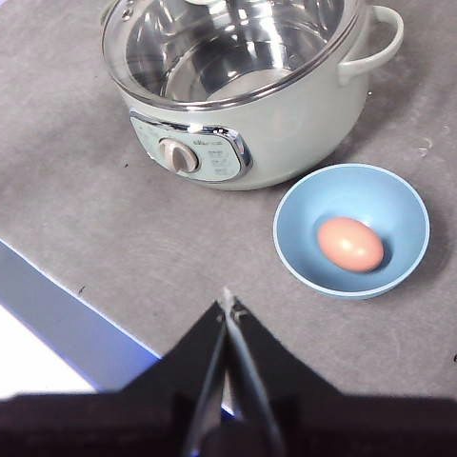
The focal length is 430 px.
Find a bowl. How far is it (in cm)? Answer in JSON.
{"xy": [367, 194], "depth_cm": 38.2}
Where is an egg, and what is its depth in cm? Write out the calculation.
Pixel: (348, 243)
Edges: (318, 228), (381, 260)
Span in the image = sqrt((381 - 318)^2 + (260 - 228)^2) = 71 px
True span ≈ 5.8 cm
Depth = focal length * true span / span in the image = 430 * 5.8 / 71 = 35.1 cm
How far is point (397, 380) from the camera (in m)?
0.332
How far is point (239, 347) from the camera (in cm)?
10.0
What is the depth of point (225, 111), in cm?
33.4
